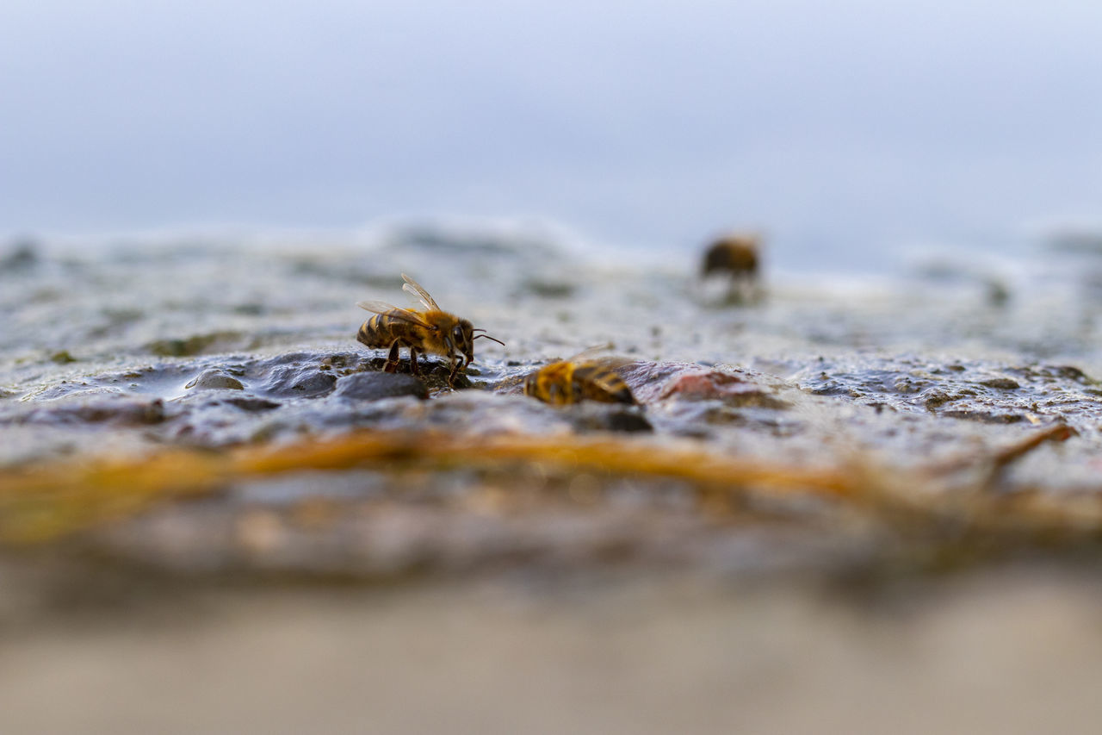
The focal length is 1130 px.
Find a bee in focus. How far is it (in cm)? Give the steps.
Position in the image: (420, 331)
Edge pixels: (356, 305), (504, 343)
Size in pixels = sqrt((504 - 356)**2 + (343 - 305)**2) = 153 px
True size ~ 1.6 cm
Depth = focal length * true size / size in pixels = 1130 * 1.6 / 153 = 11.8 cm
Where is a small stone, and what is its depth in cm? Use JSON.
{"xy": [379, 386], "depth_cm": 10.5}
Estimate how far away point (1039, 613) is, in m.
0.066
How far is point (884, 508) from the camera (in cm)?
7.4
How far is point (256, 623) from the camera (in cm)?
6.6
